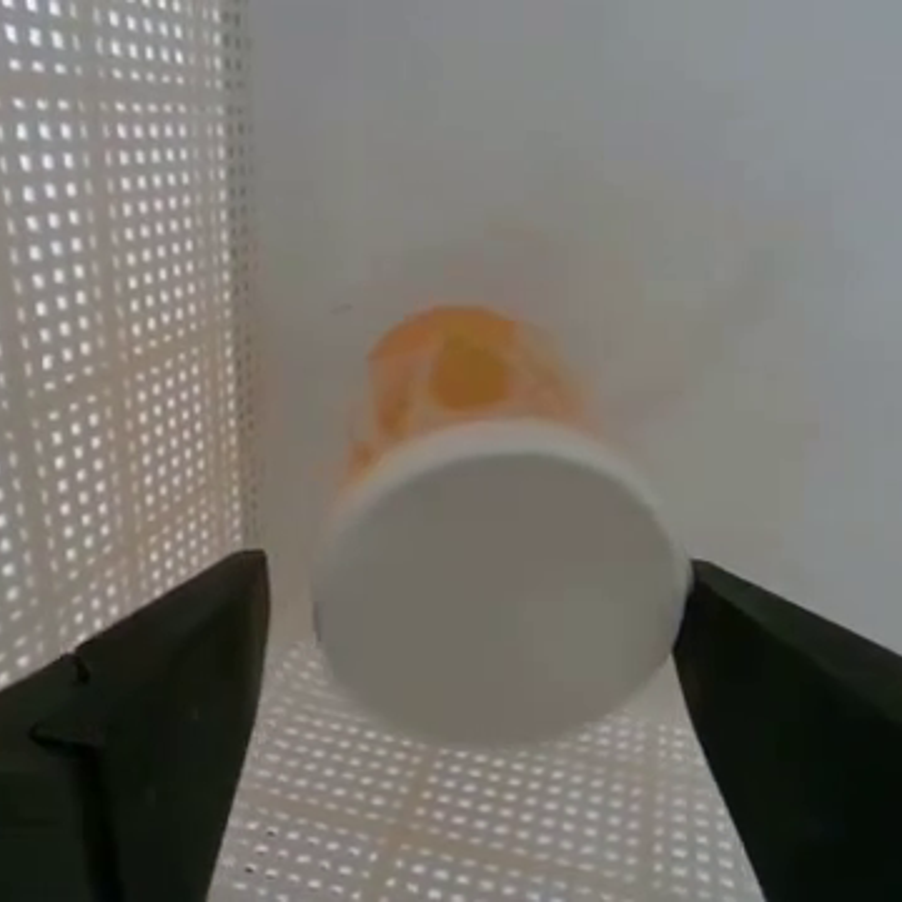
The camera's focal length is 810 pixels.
<question>Check whether the flat round white cap at x=494, y=575 sits less than 30mm away from the jaw tips. True or false?</question>
<answer>true</answer>
